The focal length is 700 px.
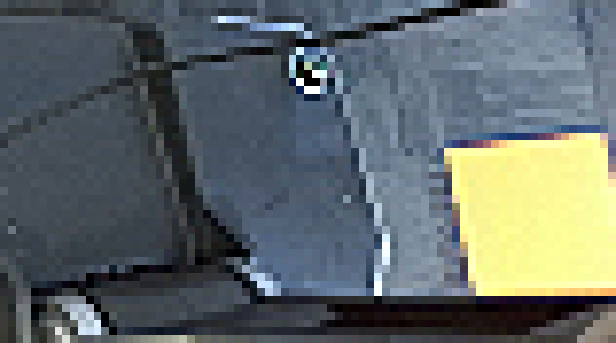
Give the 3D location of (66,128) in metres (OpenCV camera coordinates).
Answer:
(-0.212, -0.038, 0.593)

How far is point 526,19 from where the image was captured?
166.1cm

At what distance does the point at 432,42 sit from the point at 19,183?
3.374 ft

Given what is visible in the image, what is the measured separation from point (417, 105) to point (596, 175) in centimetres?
60.3

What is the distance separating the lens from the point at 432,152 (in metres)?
1.358

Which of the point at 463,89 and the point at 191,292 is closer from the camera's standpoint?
the point at 191,292

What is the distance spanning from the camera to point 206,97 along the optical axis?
671mm

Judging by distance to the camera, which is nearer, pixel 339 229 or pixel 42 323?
pixel 42 323

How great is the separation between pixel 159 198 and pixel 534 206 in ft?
3.532

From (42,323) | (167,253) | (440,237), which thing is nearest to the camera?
(42,323)

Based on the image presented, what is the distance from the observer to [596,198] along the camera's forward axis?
1.703 metres

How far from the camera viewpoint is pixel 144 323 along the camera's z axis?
0.456 m

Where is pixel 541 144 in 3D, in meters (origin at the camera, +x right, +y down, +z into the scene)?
(0.495, -0.060, 1.598)

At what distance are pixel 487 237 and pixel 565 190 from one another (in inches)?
12.55

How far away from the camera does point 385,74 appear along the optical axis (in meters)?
1.307

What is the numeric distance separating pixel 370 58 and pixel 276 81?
57.5 centimetres

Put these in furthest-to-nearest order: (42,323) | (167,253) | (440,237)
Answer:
(440,237) > (167,253) > (42,323)

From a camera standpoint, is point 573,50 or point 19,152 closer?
point 19,152

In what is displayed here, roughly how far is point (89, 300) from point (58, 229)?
0.386ft

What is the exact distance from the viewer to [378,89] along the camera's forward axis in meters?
1.287

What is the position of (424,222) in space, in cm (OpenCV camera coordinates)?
(20.5, 9.0, 130.7)

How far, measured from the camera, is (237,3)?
110.1 cm

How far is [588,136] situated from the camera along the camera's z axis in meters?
1.761
